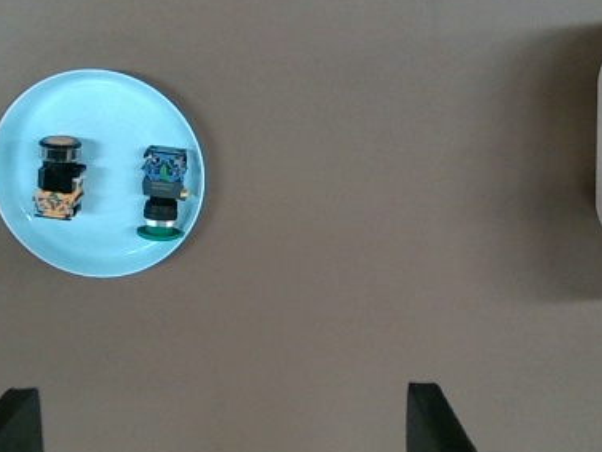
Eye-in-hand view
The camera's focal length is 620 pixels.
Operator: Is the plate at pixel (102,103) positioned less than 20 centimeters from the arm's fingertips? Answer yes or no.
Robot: no
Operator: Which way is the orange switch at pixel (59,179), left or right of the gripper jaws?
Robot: left
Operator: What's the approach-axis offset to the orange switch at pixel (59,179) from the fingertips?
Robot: 0.357 meters
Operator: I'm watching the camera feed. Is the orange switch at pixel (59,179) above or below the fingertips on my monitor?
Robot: above
